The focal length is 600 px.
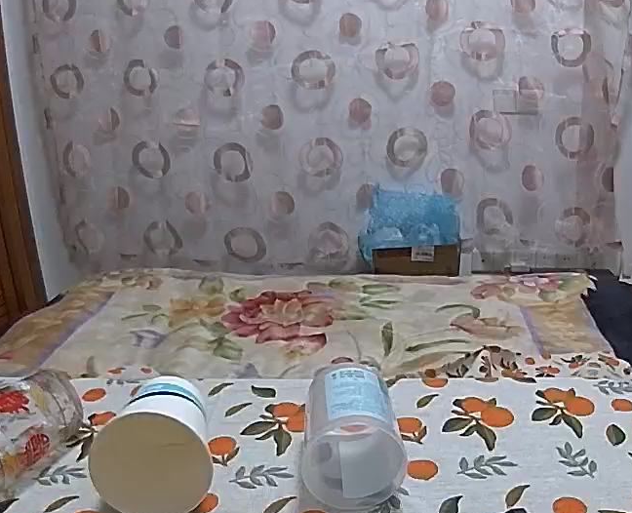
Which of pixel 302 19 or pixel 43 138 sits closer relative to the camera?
pixel 302 19

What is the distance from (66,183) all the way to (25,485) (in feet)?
7.184

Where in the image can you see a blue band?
(173,389)

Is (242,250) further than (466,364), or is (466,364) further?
(242,250)

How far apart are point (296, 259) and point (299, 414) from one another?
1890 millimetres

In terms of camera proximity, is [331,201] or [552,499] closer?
[552,499]

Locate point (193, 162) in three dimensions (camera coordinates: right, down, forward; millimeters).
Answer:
(-458, -366, 2252)

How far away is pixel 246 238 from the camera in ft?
7.572

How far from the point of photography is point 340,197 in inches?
88.13

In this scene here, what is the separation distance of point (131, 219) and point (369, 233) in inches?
37.07

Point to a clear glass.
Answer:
(7,437)

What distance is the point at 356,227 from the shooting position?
2256mm

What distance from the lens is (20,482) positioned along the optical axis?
344mm

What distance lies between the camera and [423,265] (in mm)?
2013

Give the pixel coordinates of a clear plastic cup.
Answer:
(349, 437)

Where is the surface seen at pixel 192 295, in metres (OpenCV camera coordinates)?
(-0.308, 0.097, 1.483)

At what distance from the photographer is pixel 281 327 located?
1.306 meters

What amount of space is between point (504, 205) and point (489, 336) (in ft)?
3.494

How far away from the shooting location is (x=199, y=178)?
2.269 metres

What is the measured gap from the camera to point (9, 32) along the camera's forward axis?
6.970 ft
